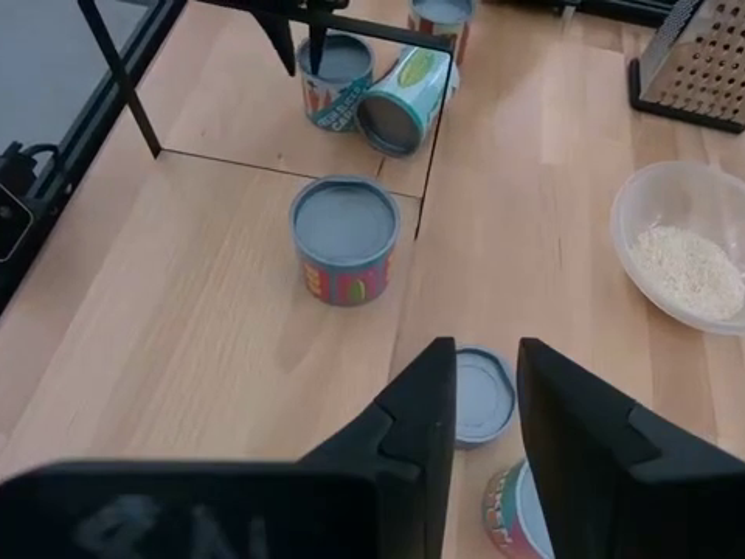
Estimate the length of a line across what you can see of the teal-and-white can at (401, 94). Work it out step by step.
True span: about 5.4 cm
Edges: (379, 81), (435, 115)
Span in the image = sqrt((435 - 379)^2 + (115 - 81)^2) = 66 px
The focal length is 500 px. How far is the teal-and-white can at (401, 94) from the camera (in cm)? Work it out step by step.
Distance = focal length * true span / span in the image = 500 * 5.4 / 66 = 40.9 cm
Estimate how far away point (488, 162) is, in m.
0.468
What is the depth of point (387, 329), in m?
0.327
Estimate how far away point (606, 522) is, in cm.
6.4
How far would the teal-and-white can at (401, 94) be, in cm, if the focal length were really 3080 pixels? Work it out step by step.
Distance = focal length * true span / span in the image = 3080 * 5.4 / 66 = 252.0 cm
